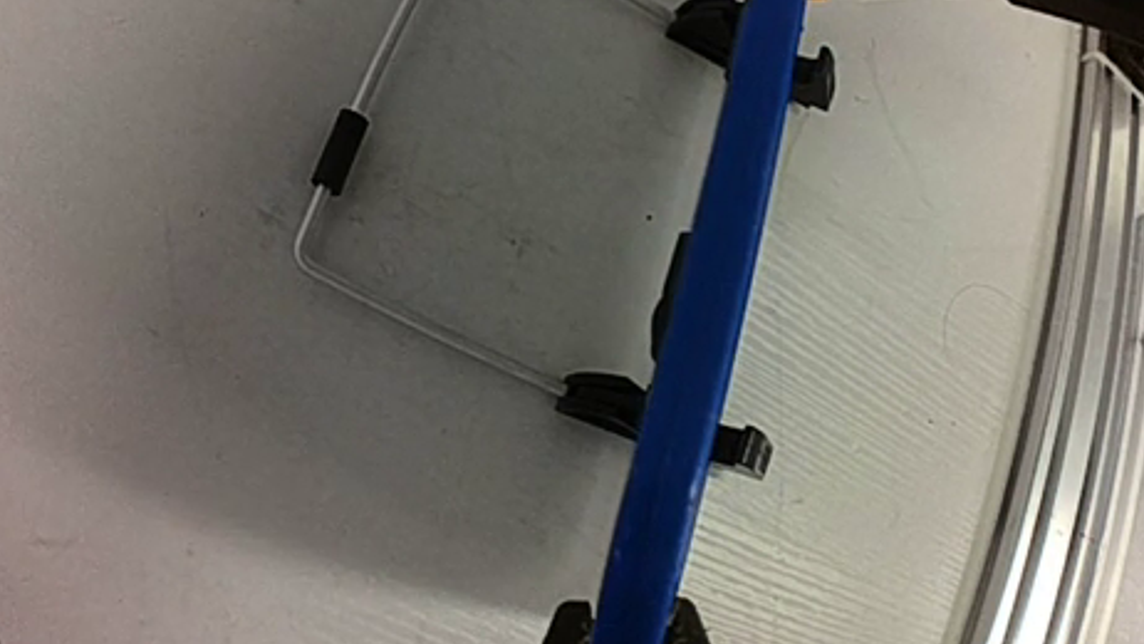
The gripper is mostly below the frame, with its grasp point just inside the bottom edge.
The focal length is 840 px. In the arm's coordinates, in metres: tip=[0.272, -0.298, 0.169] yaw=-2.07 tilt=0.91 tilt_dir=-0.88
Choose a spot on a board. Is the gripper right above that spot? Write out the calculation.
Board: at (766, 43)
Where the gripper would land: (403, 556)
Gap right in the picture ≈ -0.006 m (as if seen from straight overhead; perspective puts the point's pixel right of the landing spot)
Gap up in the picture ≈ 0.056 m
Picture right, in the arm's axes = (cos(yaw), sin(yaw)) = (cos(-2.07), sin(-2.07)) = (-0.479, -0.878)
Picture up, in the arm's axes = (-sin(yaw), cos(yaw)) = (0.878, -0.479)
Move = gap right × picture right + gap up × picture up = -0.006 × (-0.479, -0.878) + 0.056 × (0.878, -0.479) = (0.052, -0.022) m
New position = tip + move = (0.272, -0.298) + (0.052, -0.022) = (0.324, -0.320) m
Length of the move = √(0.052² + (-0.022)²) = 0.056 m
Lined up (within 0.02 m)? 0.056 ≥ 0.02, so no
